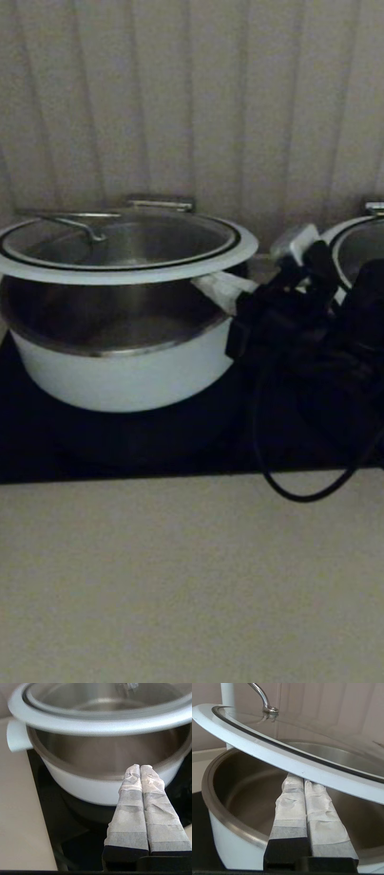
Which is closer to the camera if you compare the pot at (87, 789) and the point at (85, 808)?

The pot at (87, 789).

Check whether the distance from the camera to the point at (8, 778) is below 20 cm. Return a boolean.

False

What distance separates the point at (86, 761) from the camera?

39.4 cm.

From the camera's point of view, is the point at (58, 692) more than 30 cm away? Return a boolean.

True

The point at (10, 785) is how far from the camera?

40.2 cm.

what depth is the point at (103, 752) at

40.5 cm.

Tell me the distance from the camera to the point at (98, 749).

41.2 cm.

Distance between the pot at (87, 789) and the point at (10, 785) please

19.3 cm.

